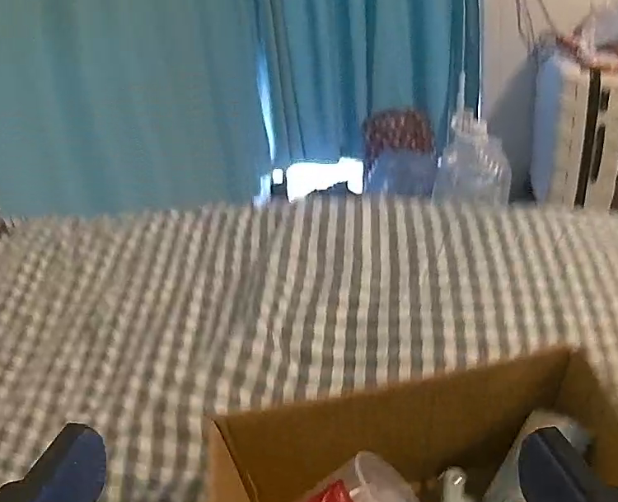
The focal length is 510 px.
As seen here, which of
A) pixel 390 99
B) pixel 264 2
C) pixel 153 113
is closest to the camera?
pixel 153 113

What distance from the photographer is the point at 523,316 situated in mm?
405

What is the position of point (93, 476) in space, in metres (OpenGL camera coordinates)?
(-0.047, -0.049, -0.096)

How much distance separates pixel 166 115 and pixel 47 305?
89.0 cm

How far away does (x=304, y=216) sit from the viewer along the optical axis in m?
0.559

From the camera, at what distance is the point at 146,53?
115.2 centimetres

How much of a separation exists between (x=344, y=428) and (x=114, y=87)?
1.005 meters

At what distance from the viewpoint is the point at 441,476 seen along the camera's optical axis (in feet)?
0.974

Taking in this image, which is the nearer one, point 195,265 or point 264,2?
point 195,265

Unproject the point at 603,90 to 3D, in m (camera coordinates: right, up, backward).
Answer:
(0.969, 0.549, -1.422)

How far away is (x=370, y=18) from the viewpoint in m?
1.955

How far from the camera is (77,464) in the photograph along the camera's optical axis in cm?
9.0

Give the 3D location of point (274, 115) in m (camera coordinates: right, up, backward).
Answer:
(-0.149, 0.591, -2.164)

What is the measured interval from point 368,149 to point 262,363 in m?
1.793

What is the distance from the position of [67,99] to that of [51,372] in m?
0.666

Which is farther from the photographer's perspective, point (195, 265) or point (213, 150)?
point (213, 150)

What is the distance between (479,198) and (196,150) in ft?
2.827

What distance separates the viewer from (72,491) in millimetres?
87

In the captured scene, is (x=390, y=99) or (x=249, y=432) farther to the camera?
(x=390, y=99)

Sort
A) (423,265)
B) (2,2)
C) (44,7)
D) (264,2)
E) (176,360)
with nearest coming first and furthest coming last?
(176,360), (423,265), (2,2), (44,7), (264,2)

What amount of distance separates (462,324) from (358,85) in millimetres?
1866

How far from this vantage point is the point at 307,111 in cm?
216.8

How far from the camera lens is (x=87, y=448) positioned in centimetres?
9.6
